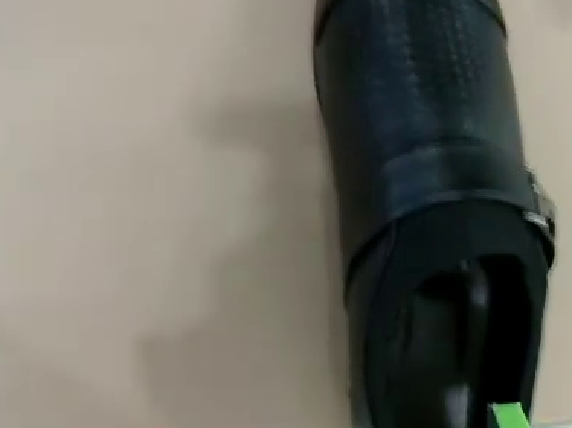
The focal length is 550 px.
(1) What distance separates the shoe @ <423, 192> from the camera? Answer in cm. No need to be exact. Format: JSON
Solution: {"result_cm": 16}
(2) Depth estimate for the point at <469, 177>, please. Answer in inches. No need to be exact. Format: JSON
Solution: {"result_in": 6}
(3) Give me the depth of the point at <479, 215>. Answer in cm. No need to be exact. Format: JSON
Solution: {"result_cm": 16}
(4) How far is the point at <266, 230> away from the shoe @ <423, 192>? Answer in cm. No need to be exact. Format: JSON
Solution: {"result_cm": 10}
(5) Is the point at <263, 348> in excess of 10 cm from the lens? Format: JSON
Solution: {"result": true}
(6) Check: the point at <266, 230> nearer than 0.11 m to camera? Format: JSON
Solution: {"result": false}
